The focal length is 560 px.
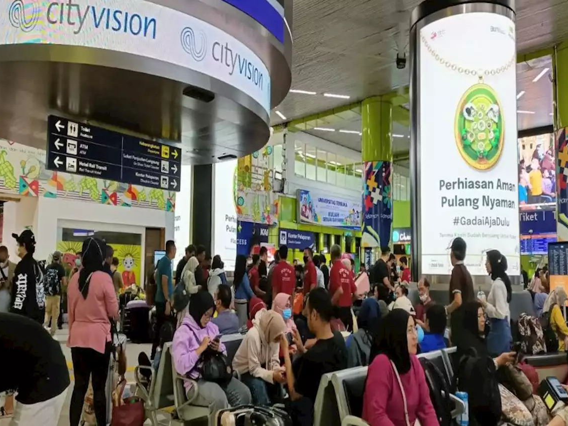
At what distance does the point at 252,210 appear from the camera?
816 inches

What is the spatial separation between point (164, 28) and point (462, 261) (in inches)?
156

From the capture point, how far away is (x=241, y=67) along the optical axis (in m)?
5.23

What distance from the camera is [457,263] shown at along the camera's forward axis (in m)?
6.06

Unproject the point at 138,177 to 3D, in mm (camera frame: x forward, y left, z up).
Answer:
(6526, 1712, 416)

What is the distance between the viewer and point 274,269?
845cm

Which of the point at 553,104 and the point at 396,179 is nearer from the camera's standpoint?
the point at 553,104

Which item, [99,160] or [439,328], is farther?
[99,160]

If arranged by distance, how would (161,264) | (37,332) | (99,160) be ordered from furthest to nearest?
(161,264), (99,160), (37,332)

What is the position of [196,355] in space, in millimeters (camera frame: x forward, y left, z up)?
(3982, 630, -1023)

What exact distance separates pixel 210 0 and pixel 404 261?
12.9m

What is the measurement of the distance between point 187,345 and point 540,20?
10.3 metres

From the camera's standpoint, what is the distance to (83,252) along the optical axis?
4.44 metres

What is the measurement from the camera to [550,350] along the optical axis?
6565 millimetres

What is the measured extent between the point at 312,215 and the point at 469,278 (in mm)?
18685

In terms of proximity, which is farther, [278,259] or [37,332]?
[278,259]

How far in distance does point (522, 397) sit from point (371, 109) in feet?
41.1

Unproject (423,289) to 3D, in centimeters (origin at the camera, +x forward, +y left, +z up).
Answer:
(654, -164, -90)

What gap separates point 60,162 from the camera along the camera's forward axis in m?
5.59

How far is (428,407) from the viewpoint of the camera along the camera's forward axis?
2924 mm

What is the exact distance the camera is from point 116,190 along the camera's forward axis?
560 inches

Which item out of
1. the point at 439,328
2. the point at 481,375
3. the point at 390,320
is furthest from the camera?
the point at 439,328

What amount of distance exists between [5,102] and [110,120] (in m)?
1.07
